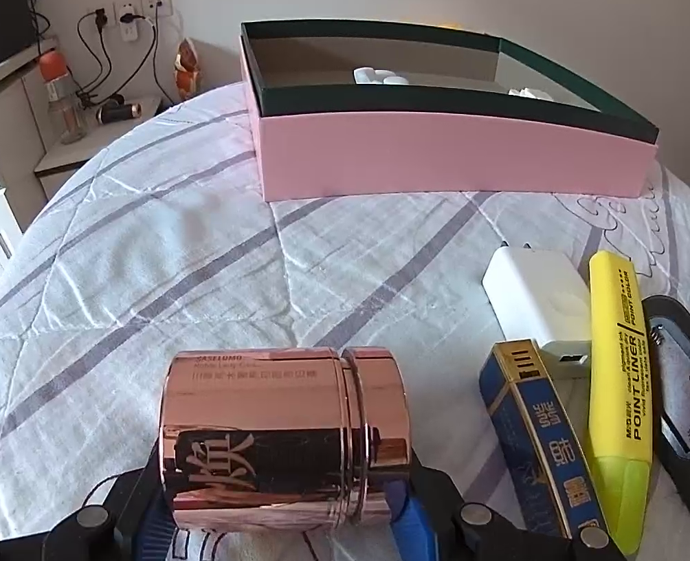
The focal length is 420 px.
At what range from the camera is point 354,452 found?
0.083 meters

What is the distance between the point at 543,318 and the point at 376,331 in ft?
0.197

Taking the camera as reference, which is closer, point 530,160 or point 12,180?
point 530,160

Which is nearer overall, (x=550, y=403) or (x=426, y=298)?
(x=550, y=403)

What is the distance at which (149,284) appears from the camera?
0.157 metres

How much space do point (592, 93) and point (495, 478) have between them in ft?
1.088

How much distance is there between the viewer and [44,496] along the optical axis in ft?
0.294

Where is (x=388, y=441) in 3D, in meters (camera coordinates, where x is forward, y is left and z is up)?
(0.086, -0.010, -0.034)

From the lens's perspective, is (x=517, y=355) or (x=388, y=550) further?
(x=517, y=355)

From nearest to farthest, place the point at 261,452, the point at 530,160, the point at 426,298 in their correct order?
1. the point at 261,452
2. the point at 426,298
3. the point at 530,160

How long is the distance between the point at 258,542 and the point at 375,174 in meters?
0.176

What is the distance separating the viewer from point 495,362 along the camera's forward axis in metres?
0.126

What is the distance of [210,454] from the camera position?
7.7cm

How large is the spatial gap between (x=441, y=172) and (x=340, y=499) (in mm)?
183

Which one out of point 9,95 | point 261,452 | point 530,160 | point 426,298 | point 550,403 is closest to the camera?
point 261,452

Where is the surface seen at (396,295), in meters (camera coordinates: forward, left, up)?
(0.164, -0.020, -0.006)

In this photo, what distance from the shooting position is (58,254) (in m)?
0.168

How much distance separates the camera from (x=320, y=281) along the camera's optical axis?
0.166 meters

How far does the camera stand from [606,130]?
0.737 ft

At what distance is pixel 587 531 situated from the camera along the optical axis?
0.213ft

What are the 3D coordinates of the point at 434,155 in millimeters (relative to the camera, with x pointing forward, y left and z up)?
(214, -48, 66)

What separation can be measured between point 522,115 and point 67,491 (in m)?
0.264
